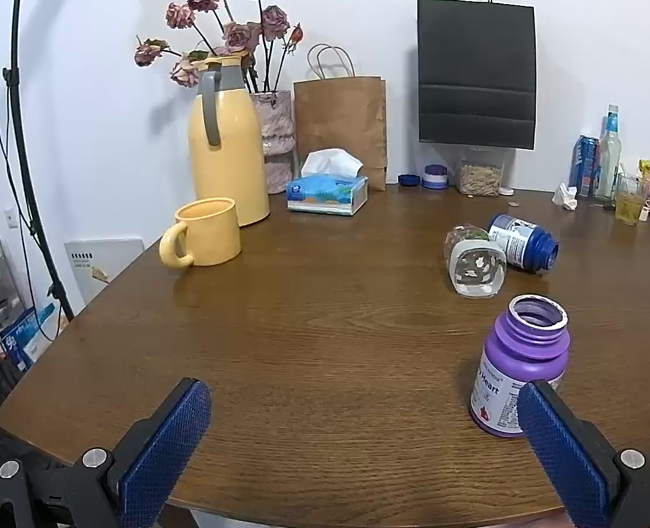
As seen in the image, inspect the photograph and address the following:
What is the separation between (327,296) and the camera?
1.392ft

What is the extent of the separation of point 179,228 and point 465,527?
1.526 feet

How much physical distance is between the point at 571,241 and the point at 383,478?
0.530m

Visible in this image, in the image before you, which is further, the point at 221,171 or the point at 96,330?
the point at 221,171

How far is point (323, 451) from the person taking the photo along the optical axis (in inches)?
9.34

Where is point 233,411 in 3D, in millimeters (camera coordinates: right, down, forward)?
(-78, 119, 276)

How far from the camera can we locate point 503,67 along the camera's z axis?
589 mm

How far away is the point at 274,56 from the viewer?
2.402 ft

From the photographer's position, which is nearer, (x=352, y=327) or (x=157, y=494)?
(x=157, y=494)

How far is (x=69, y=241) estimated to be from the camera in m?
1.109

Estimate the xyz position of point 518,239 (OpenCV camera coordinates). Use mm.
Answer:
(248, -33, 424)

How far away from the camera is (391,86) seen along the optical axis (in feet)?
2.515

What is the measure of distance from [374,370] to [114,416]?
9.53 inches

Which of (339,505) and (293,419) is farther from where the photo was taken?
(293,419)

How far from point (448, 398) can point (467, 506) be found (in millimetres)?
100

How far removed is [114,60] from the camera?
80.7 cm

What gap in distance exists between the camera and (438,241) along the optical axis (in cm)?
54.1
